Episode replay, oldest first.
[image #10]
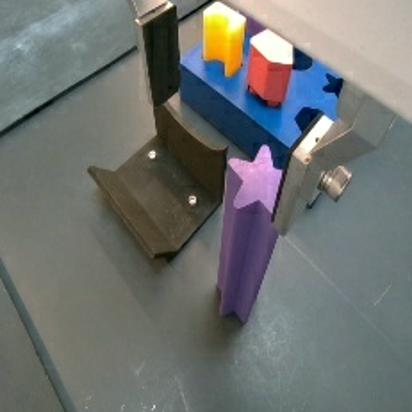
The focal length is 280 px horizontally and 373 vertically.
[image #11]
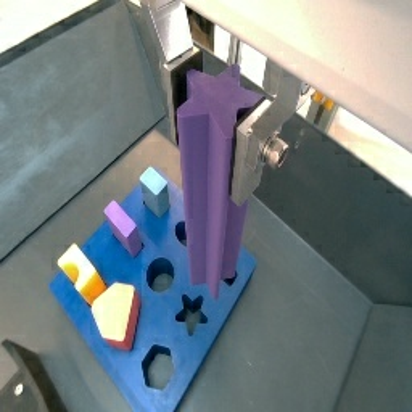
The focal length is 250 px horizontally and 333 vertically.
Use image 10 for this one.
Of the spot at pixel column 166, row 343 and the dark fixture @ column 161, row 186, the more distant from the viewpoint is the dark fixture @ column 161, row 186.
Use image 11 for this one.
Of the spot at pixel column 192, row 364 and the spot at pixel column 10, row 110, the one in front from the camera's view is the spot at pixel column 192, row 364.
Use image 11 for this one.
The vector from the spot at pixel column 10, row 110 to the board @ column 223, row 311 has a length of 0.449 meters.
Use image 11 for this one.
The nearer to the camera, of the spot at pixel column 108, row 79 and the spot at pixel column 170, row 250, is the spot at pixel column 170, row 250.
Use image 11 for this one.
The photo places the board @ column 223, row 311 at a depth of 0.364 meters.
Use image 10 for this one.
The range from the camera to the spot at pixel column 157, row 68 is 0.159 meters.
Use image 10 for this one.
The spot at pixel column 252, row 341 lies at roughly 0.275 meters from the camera.
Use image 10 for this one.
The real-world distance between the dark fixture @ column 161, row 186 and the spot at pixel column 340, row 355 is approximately 0.236 meters.
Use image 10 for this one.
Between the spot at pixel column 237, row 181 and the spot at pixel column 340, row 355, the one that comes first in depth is the spot at pixel column 237, row 181.
